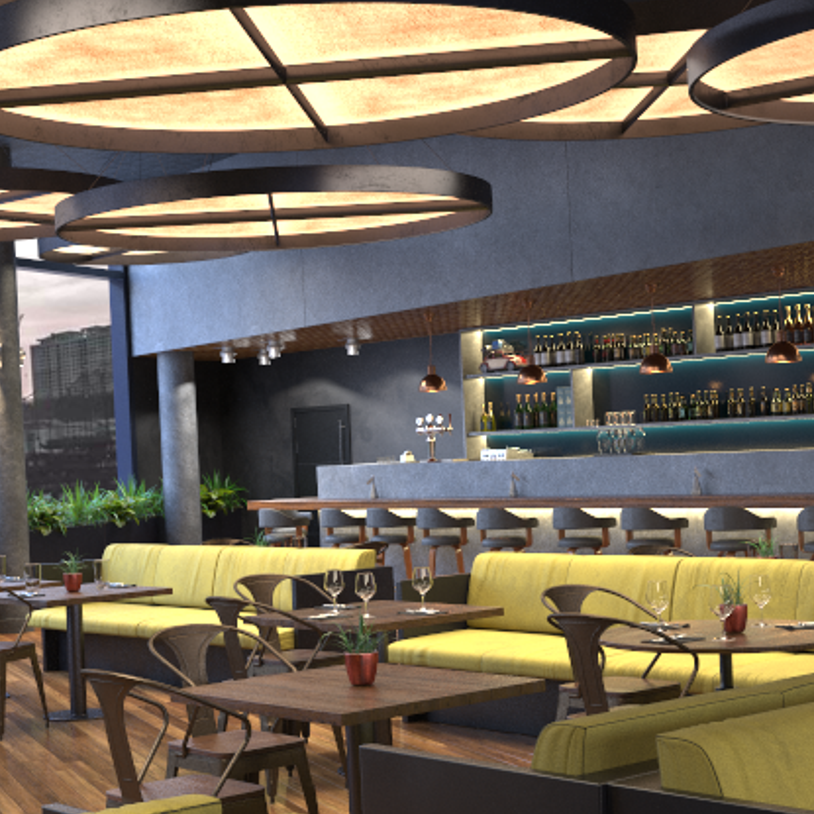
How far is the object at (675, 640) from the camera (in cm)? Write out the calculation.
Edges: (640, 640), (706, 642)
True span ~ 25.5 cm
Apparent span = sqrt((706 - 640)**2 + (642 - 640)**2) = 66 px
Focal length ~ 1740 px
Depth = focal length * true span / apparent span = 1740 * 25.5 / 66 = 672.3 cm
